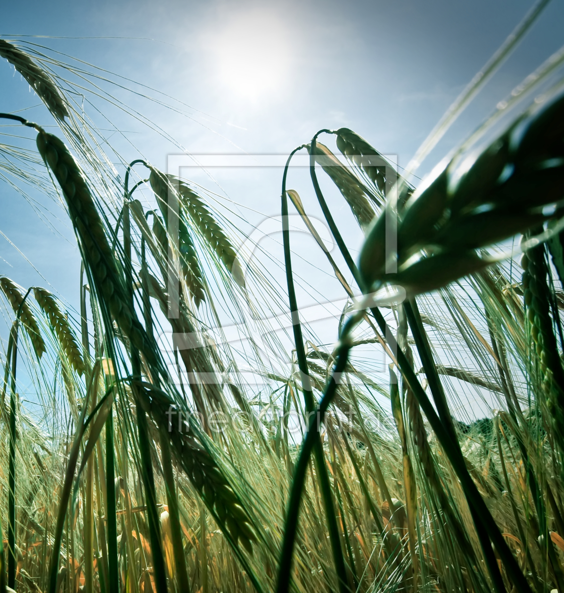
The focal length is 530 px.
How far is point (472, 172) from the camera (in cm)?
10.7
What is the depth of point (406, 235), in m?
0.113
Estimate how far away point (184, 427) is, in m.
0.181
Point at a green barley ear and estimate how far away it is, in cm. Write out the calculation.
Pixel: (92, 239)
Edges: (44, 130), (149, 362)
Size in pixels = √((149 - 44)² + (362 - 130)²) = 255 px
Physical size ≈ 9.0 cm
Depth = focal length × physical size / size in pixels = 530 × 9.0 / 255 = 18.7 cm
